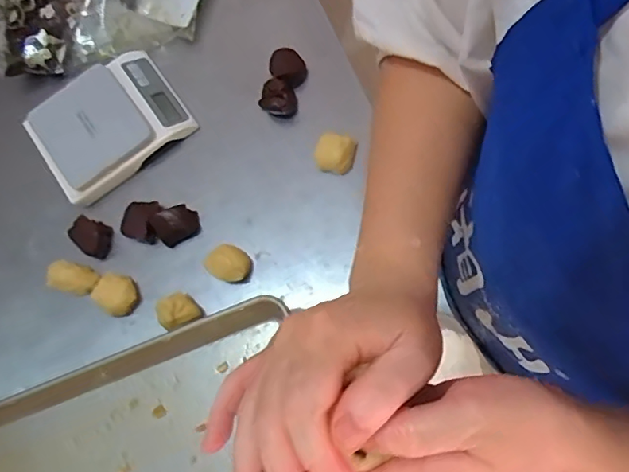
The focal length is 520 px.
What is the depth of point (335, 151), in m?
0.641
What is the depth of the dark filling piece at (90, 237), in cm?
66.7
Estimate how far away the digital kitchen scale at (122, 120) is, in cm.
68.3
